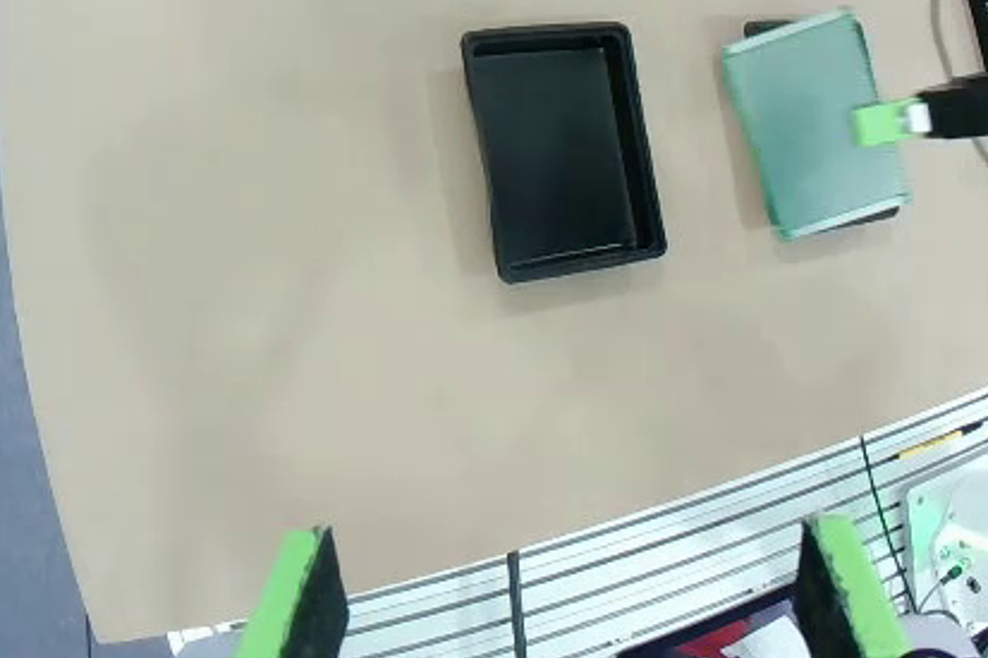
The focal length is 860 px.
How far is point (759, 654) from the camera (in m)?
0.82
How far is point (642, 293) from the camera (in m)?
0.69
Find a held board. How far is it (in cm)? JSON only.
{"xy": [819, 128], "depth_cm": 73.7}
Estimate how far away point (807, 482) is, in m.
0.91
